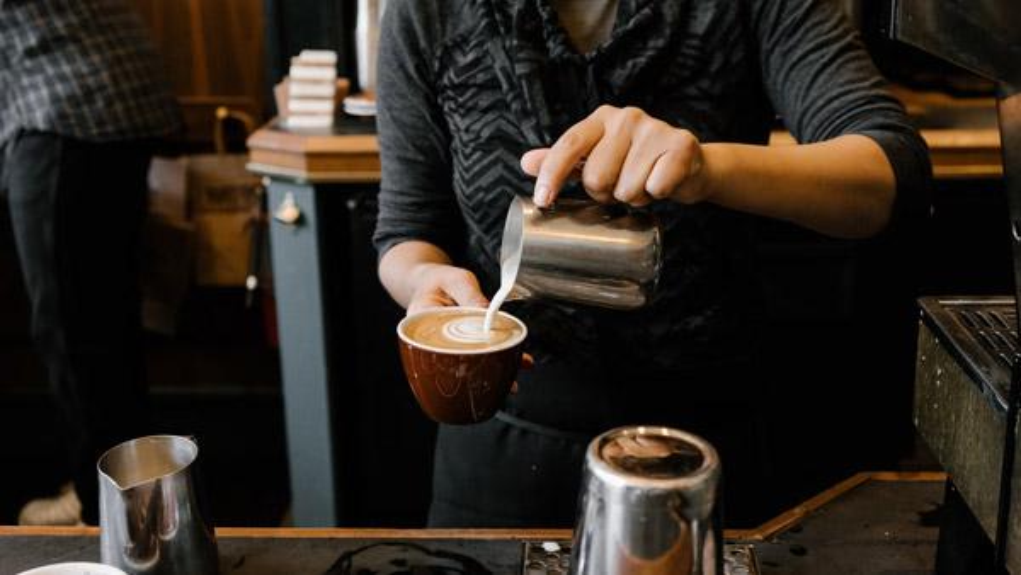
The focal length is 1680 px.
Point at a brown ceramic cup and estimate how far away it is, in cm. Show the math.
Pixel: (460, 370)
Edge pixels: (402, 363), (516, 376)
Apparent size = √((516 - 402)² + (376 - 363)²) = 115 px
True size ≈ 8.7 cm
Depth = focal length · true size / apparent size = 1680 · 8.7 / 115 = 127.1 cm
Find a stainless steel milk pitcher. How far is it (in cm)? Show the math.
Pixel: (584, 252)
Edge pixels: (504, 239), (661, 264)
Apparent size = √((661 - 504)² + (264 - 239)²) = 159 px
True size ≈ 12.0 cm
Depth = focal length · true size / apparent size = 1680 · 12.0 / 159 = 126.8 cm
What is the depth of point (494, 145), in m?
1.466
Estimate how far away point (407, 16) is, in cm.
148.1
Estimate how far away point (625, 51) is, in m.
1.425
